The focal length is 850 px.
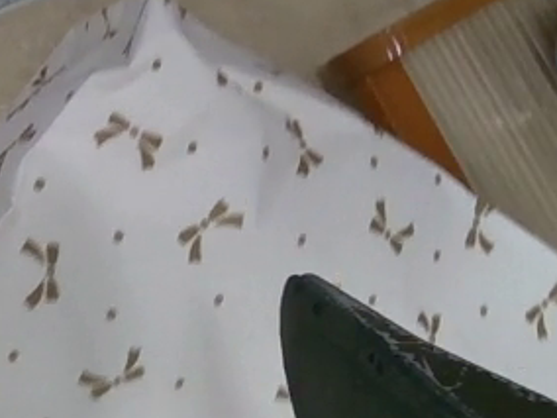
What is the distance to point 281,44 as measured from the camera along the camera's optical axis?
1.095 feet

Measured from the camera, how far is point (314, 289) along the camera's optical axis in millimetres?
139

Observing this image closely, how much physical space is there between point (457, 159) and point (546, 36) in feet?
0.222

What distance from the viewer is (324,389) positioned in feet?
0.426

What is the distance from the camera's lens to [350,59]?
31.8 centimetres

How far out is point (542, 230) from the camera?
0.371 m

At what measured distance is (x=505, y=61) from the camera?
0.371 meters

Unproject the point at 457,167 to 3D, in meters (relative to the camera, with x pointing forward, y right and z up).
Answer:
(0.333, 0.063, 0.016)

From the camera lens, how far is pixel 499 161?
366mm

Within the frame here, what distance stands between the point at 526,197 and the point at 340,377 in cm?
26.4

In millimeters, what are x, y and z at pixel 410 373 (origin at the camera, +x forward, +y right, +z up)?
(103, 14, -19)

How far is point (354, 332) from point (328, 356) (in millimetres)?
11

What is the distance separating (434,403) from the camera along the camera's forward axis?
9.6 cm

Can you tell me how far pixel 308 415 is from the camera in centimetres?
13.8

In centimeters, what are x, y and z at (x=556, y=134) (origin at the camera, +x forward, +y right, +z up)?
(37.9, 11.0, 3.1)
